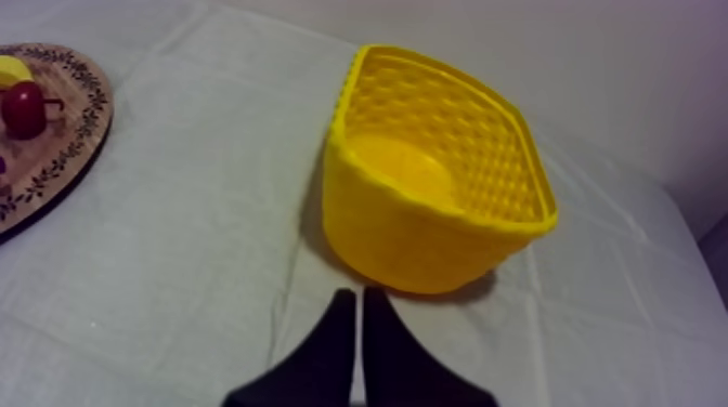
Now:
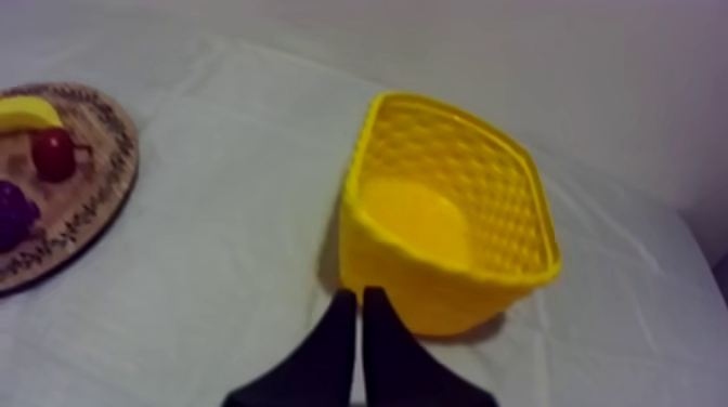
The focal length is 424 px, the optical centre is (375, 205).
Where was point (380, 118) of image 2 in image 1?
[365, 71]
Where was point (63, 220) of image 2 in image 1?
[30, 175]
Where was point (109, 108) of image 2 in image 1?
[84, 66]
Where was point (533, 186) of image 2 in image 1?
[523, 142]
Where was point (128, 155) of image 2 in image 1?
[101, 110]
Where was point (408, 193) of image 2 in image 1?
[393, 151]
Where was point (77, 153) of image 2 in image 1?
[48, 109]
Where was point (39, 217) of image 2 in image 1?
[5, 173]
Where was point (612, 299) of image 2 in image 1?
[603, 265]
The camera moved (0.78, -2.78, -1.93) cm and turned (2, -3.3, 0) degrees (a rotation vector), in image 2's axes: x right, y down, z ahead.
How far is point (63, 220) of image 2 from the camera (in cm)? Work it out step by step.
Same point in image 1: (30, 175)
Lens distortion: too large to triangulate
Depth ≈ 29.2 cm
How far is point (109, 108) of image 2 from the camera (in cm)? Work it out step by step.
Same point in image 1: (84, 66)
Lens distortion: too large to triangulate
Depth ≈ 39.7 cm
